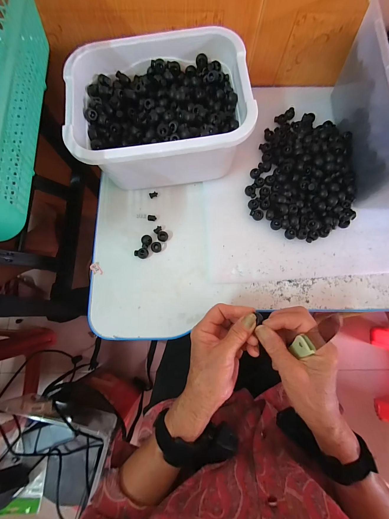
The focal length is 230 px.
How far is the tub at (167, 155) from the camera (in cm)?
36.2
